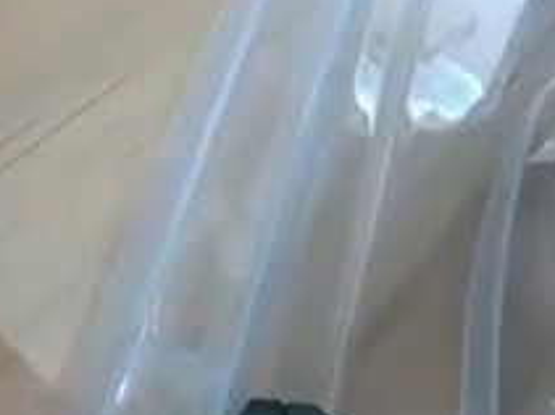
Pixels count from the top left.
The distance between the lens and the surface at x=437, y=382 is 5.4 inches.
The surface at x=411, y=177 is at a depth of 5.9 inches.
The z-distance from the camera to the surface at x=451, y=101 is 6.3 inches.
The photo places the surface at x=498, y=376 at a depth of 5.6 inches.
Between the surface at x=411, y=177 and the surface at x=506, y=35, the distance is 1.7 inches.
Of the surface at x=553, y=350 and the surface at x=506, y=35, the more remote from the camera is the surface at x=506, y=35.
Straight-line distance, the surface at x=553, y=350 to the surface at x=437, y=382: 1.0 inches.
